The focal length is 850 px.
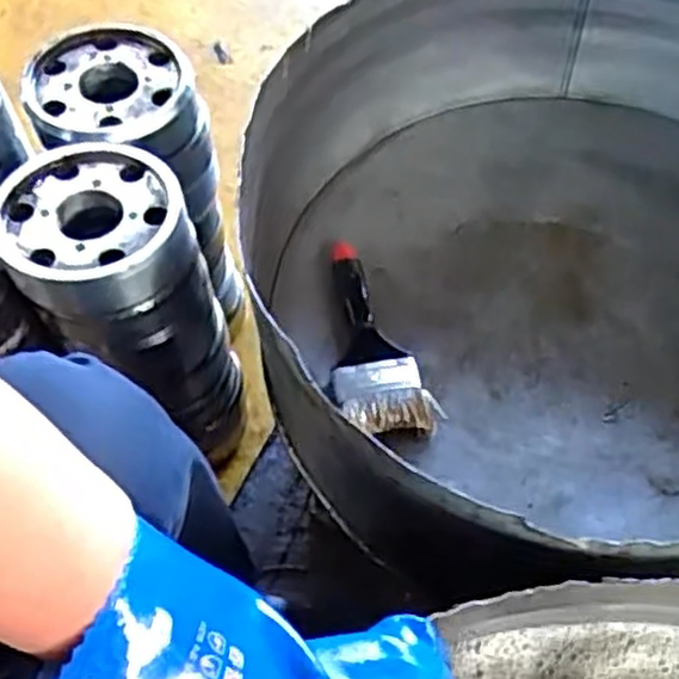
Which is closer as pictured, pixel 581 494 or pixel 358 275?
pixel 581 494

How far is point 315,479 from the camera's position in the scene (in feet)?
2.180

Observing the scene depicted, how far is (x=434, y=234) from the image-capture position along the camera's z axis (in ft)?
2.652

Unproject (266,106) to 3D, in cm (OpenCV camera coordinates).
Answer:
(-5.2, -17.7, 66.8)

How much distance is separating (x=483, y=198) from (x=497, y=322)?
146 millimetres

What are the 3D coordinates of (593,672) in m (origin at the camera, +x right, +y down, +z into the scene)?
(0.152, 0.199, 0.486)

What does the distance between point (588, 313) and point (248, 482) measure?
0.391 metres

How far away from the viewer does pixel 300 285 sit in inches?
30.45

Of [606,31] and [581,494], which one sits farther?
[606,31]

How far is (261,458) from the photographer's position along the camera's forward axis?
903mm

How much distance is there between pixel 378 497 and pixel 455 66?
47.3cm

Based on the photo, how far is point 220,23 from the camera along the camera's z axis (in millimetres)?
1245

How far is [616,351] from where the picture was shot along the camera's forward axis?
724 mm

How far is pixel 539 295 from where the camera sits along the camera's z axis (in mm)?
756

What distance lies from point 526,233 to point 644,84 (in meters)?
0.205

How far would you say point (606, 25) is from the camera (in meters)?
0.803

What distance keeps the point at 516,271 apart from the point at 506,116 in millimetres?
197

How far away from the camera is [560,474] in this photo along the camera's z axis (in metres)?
0.673

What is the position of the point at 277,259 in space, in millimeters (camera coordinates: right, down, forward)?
(-53, -72, 790)

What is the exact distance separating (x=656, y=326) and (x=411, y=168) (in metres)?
0.281
